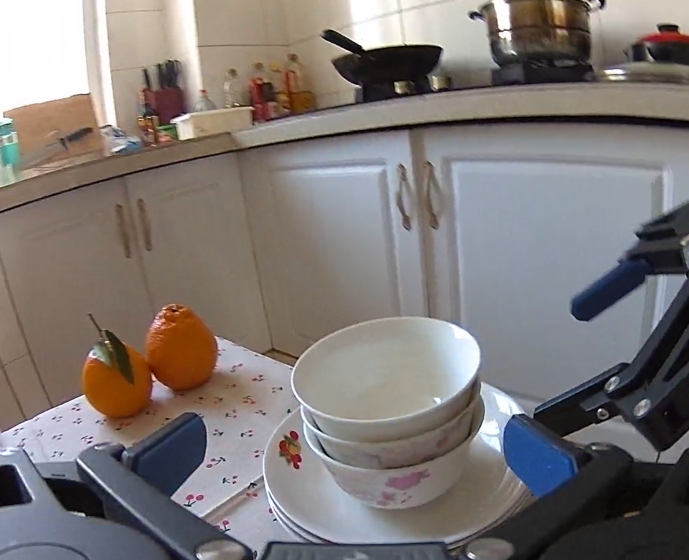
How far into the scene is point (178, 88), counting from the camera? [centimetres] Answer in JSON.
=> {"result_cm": 154.1}
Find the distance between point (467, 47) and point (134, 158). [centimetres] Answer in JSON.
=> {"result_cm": 100.4}
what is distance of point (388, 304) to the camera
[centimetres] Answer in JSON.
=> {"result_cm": 112.2}
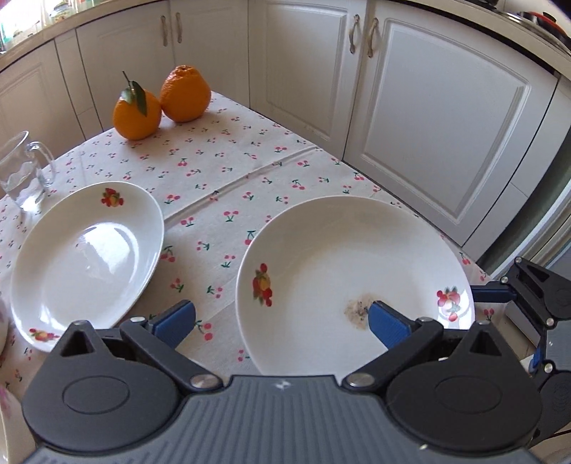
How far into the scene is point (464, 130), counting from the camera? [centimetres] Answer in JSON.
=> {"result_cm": 58.5}
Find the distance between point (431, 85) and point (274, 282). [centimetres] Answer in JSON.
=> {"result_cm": 74.7}
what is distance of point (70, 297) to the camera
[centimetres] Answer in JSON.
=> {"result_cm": 18.6}
